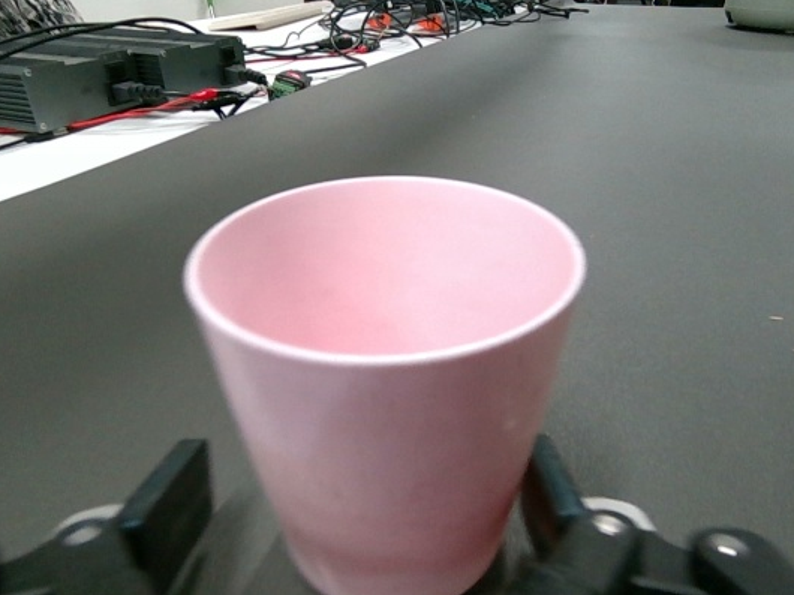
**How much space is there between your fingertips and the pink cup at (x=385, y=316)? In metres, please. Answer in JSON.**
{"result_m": 0.05}

